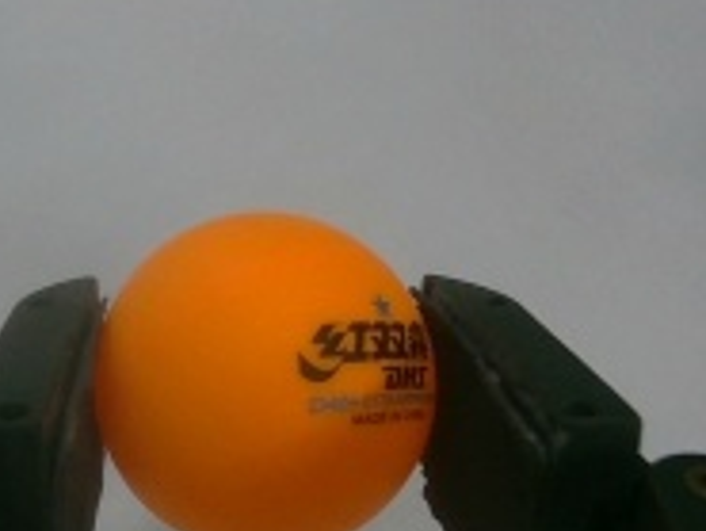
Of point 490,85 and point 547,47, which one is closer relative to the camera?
point 490,85

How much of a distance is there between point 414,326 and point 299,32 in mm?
215

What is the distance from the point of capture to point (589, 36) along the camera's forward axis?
348mm

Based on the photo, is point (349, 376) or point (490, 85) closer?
point (349, 376)

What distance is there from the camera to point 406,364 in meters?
0.077

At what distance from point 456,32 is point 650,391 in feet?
0.462

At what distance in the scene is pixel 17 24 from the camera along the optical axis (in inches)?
8.94

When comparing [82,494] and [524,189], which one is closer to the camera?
[82,494]

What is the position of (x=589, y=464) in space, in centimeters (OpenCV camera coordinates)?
(1.9, 1.6, 7.2)

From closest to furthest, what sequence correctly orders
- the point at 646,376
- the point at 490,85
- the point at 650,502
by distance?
1. the point at 650,502
2. the point at 646,376
3. the point at 490,85

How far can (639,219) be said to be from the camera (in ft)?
0.972

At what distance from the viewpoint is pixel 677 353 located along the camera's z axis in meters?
0.269

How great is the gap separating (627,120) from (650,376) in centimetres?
10.9

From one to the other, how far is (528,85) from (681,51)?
0.300 feet

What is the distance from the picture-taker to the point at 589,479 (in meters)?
0.073

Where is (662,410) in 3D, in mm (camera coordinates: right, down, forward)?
(84, 41, 253)

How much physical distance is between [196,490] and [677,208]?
267 millimetres

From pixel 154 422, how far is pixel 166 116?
17.3 cm

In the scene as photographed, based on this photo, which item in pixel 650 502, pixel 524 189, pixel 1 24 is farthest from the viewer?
pixel 524 189

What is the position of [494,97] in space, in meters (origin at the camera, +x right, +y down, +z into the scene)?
(0.046, -0.057, 0.302)

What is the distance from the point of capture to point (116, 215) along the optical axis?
208 millimetres

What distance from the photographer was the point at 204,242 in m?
0.078

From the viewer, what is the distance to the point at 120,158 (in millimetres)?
218
